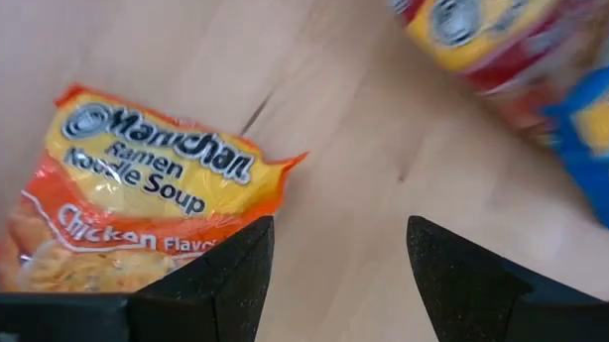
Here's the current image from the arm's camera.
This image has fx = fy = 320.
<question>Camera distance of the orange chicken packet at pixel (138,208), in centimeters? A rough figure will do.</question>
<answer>13 cm.</answer>
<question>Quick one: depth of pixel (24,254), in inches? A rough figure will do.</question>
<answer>5 in.</answer>
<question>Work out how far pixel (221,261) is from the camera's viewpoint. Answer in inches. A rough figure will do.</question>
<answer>3 in.</answer>
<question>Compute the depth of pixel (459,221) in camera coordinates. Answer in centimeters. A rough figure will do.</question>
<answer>18 cm.</answer>
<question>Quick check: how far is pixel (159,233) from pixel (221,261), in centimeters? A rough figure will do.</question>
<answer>8 cm.</answer>
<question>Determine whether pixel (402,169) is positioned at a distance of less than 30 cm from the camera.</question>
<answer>Yes.</answer>
